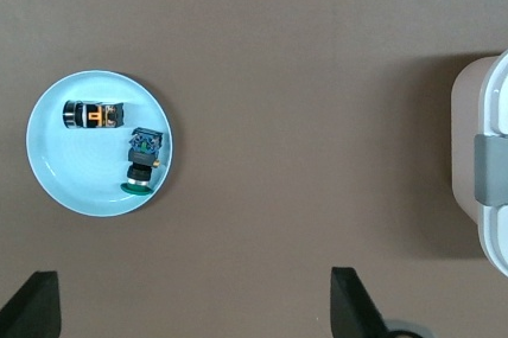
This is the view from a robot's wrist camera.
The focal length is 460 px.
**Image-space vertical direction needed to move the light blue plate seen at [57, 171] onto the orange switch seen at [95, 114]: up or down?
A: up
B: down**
A: up

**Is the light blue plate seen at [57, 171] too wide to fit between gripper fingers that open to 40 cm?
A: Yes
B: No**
B: No

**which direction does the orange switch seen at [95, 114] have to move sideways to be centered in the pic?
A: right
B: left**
A: right

